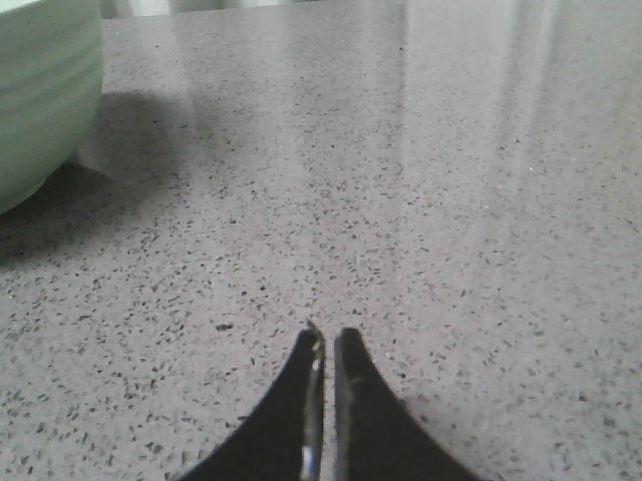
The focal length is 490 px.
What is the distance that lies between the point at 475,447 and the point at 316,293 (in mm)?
78

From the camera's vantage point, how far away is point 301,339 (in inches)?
4.21

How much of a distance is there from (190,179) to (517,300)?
173 millimetres

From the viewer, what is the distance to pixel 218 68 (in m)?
0.406

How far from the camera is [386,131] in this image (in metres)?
0.297

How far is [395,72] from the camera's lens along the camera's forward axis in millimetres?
375

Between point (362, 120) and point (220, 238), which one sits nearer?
point (220, 238)

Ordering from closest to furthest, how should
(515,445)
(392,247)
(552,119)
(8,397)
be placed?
(515,445), (8,397), (392,247), (552,119)

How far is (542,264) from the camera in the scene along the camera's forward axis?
0.196 meters

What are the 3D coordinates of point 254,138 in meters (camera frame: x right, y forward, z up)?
(-0.043, 0.300, 0.056)

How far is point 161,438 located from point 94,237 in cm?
11.5

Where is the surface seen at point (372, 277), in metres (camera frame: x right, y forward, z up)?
(0.019, 0.195, -0.019)

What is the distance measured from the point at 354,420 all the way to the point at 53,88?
0.194 m

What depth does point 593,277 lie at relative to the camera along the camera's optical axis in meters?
0.189

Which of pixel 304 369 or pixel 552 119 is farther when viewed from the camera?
pixel 552 119

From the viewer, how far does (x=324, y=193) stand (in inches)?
9.68

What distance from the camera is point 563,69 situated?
0.360 m

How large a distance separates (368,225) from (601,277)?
0.308ft

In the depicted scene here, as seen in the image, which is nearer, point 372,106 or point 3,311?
point 3,311

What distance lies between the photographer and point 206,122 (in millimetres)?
323

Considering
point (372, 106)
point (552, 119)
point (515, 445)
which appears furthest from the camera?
point (372, 106)

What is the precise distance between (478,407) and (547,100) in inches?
9.41

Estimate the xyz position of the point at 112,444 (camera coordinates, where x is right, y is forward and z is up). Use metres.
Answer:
(-0.062, 0.144, -0.062)
